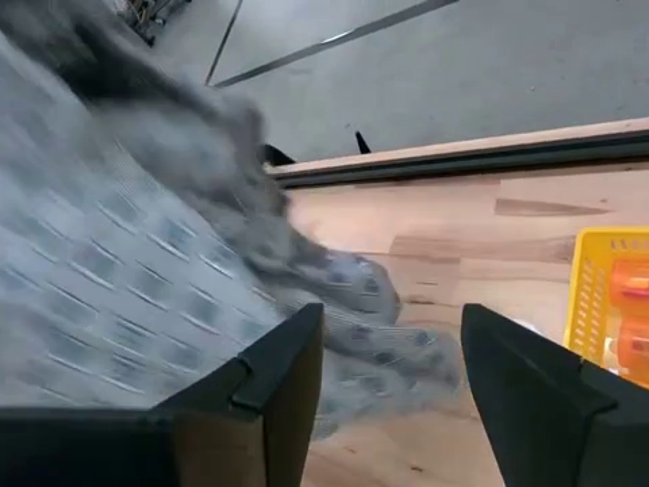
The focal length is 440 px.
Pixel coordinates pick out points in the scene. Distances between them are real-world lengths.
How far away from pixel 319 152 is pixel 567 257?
76.60 inches

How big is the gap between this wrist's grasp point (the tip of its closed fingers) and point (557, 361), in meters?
0.043

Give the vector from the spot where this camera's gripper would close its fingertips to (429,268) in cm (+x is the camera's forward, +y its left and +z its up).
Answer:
(35.7, -9.5, -0.8)

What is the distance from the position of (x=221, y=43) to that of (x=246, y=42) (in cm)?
43.8

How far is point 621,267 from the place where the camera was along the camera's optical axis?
311 millimetres

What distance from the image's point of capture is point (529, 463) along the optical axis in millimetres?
71

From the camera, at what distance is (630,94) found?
1255 mm

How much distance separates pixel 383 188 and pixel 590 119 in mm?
1107

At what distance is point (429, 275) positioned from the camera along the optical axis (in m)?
0.461

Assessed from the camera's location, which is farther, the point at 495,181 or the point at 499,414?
the point at 495,181

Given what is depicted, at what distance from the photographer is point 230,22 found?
3845 mm

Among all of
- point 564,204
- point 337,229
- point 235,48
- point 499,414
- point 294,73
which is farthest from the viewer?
point 235,48

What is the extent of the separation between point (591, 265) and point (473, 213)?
0.495 feet

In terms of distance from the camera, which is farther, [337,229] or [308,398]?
[337,229]

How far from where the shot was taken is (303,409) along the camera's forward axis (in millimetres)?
82

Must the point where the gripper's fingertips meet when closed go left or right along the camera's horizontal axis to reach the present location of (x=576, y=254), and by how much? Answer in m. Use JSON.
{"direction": "right", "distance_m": 0.170}

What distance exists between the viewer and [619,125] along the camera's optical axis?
38.6cm

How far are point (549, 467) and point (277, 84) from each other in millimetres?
2991

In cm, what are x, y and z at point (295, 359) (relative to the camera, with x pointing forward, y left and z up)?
(7.5, 0.5, -2.0)

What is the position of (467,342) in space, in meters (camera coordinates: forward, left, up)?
(0.099, -0.033, -0.023)

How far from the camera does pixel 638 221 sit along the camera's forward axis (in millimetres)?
346

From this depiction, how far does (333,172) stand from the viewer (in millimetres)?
611

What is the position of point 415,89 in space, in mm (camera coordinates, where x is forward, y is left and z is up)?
(1925, -405, 677)

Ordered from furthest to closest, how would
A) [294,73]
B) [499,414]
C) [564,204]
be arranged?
[294,73], [564,204], [499,414]

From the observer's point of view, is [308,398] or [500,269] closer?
[308,398]

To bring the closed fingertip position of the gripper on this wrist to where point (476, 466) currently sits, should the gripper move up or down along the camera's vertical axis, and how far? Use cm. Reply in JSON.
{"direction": "down", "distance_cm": 16.8}

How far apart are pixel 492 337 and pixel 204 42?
14.723ft
